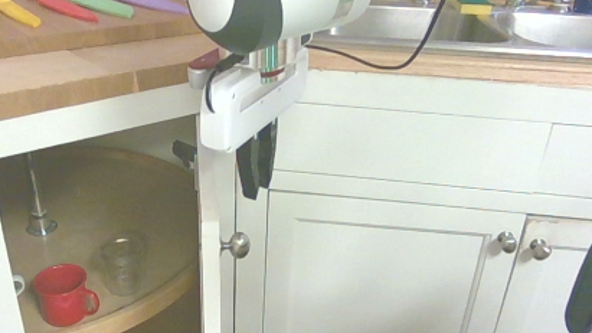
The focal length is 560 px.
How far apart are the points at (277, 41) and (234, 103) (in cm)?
11.1
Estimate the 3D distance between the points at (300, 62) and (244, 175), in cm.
15.5
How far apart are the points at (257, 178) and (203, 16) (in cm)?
26.4
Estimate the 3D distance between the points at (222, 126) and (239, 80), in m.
0.05
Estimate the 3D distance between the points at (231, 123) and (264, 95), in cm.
7.2
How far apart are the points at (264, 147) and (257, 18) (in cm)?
27.4
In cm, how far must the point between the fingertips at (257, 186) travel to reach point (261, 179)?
1.4
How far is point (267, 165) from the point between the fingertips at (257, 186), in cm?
3.1
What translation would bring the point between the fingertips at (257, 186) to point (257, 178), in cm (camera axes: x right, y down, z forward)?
-0.1, -1.1, -3.2
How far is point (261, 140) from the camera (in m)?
0.69
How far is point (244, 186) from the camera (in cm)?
69.6
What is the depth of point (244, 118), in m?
0.60
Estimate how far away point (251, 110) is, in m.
0.61
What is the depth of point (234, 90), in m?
0.57
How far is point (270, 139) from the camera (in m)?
0.69
